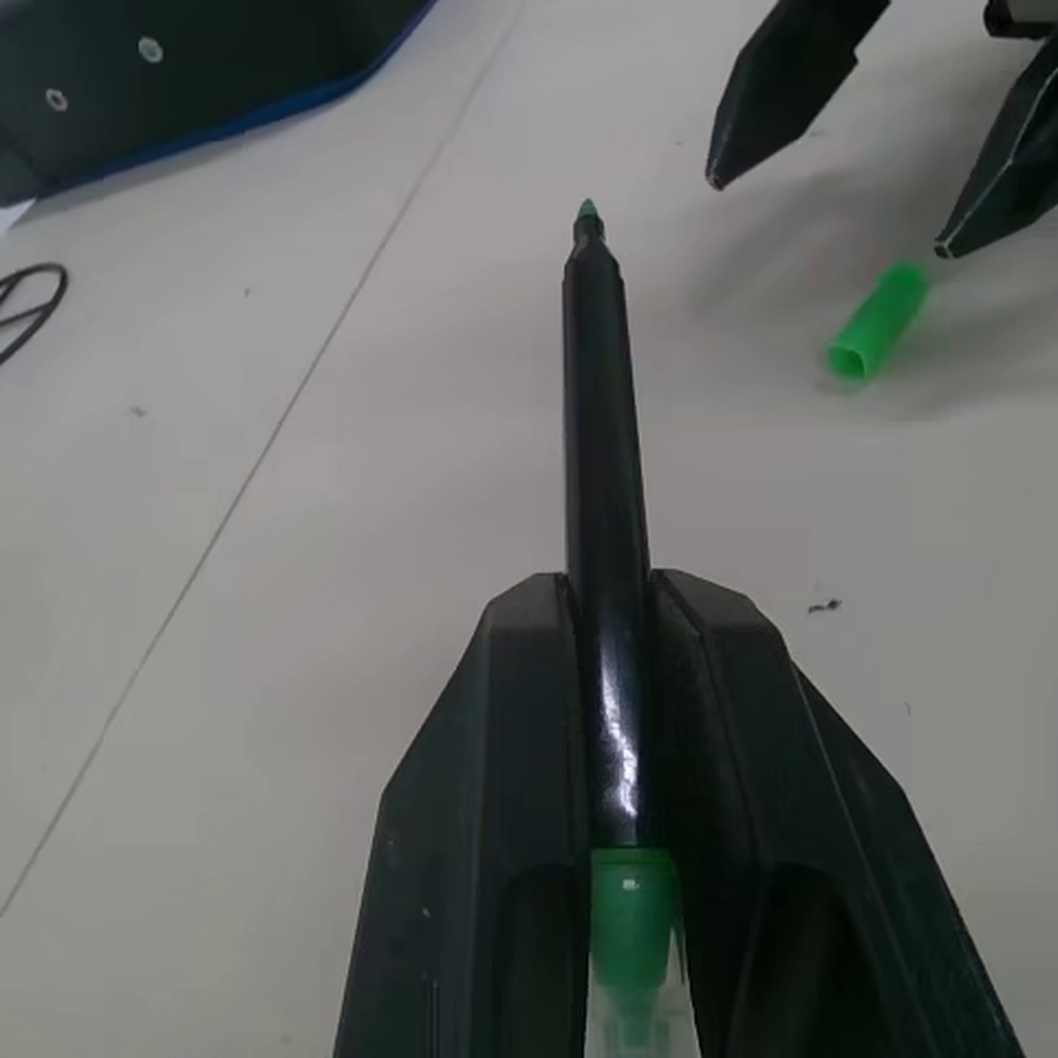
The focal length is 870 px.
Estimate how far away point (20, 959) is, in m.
0.20
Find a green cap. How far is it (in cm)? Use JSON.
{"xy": [871, 331], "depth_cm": 19.7}
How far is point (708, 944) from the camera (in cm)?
6.7
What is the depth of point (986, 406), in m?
0.18
